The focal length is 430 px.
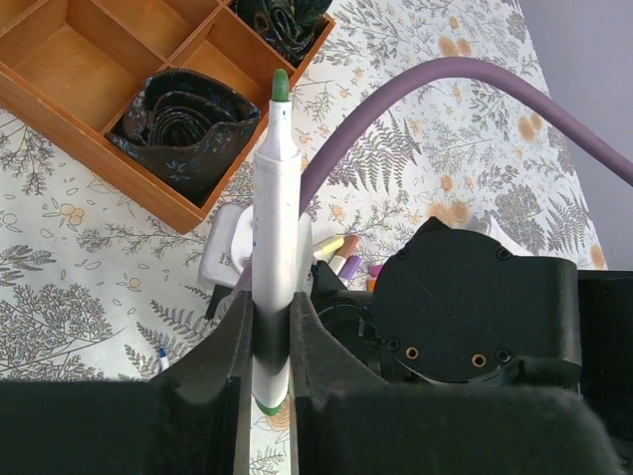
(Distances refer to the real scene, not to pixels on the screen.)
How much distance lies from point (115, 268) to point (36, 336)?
0.069 meters

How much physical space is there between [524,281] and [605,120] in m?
0.760

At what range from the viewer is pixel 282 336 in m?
0.124

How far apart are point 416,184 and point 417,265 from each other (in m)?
0.366

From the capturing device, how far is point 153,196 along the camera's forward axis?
11.96 inches

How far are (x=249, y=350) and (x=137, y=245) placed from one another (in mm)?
263

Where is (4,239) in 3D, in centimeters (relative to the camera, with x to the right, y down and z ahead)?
(-21.1, 0.1, 27.1)

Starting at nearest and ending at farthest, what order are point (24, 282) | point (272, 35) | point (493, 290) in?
point (493, 290) < point (24, 282) < point (272, 35)

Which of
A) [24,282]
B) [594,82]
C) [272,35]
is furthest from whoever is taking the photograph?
[594,82]

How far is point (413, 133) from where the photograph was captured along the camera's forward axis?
536mm

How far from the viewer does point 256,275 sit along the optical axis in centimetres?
12.1

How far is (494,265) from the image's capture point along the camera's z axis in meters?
0.156

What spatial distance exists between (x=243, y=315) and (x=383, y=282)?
7.4cm

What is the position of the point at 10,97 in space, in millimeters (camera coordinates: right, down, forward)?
(-205, -94, 269)

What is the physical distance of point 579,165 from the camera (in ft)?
2.576

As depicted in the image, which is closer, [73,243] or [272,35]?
[73,243]

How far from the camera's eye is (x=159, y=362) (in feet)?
1.019

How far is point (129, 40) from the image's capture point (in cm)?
30.9

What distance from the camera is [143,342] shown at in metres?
0.307

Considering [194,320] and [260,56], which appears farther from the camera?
[260,56]

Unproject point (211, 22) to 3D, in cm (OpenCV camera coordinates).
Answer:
(-9.0, -18.4, 36.1)

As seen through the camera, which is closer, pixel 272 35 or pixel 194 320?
pixel 194 320

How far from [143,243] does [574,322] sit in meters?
0.282
